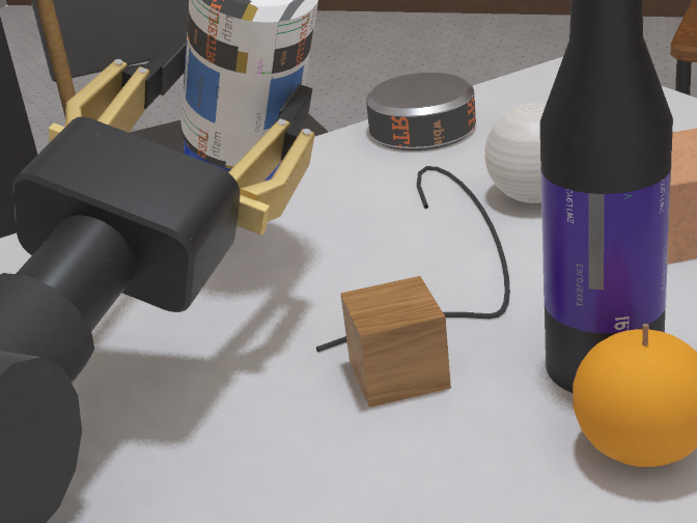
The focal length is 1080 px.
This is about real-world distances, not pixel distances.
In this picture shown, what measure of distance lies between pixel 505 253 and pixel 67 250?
0.29 meters

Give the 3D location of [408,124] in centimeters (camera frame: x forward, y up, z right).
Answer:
(82.0, 10.4, 4.5)

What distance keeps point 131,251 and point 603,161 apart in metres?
0.22

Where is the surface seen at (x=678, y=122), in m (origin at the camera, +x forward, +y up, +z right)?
(0.826, 0.106, 0.252)

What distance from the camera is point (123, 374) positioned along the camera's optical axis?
610mm

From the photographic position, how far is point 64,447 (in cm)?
44.9

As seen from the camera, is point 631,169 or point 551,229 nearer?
point 631,169

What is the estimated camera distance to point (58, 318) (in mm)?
463

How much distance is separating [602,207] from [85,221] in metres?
0.24

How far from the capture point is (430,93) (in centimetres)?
83.9

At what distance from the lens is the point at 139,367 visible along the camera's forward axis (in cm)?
61.4

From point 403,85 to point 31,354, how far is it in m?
0.48

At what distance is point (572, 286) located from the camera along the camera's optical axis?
20.43 inches

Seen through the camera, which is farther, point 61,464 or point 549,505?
point 549,505

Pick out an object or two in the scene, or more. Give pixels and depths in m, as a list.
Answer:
- cube [396, 340]: 0.543 m
- can [421, 111]: 0.815 m

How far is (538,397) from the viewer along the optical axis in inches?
21.66

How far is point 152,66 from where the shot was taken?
618mm

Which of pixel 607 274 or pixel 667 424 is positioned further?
pixel 607 274
